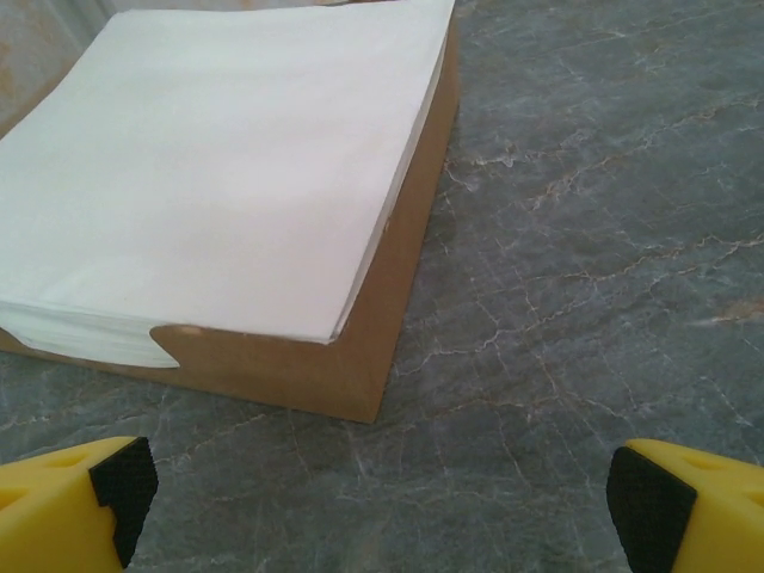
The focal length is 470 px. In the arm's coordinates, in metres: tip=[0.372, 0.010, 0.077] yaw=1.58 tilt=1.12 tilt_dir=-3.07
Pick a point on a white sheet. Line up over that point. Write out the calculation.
White sheet: pixel (205, 178)
Going straight down, the gripper lands at: (411, 530)
Error right in the picture ≈ -0.067 m
Error up in the picture ≈ 0.109 m
Picture right, in the arm's axes = (cos(yaw), sin(yaw)) = (cos(1.58), sin(1.58)) = (-0.009, 1.000)
Picture up, in the arm's axes = (-sin(yaw), cos(yaw)) = (-1.000, -0.009)
Move = error right × picture right + error up × picture up = -0.067 × (-0.009, 1.000) + 0.109 × (-1.000, -0.009) = (-0.108, -0.068) m
New position = tip + move = (0.372, 0.010) + (-0.108, -0.068) = (0.264, -0.058) m
Length of the move = √((-0.108)² + (-0.068)²) = 0.128 m
Lined up already (within 0.02 m)? 0.128 ≥ 0.02, so no
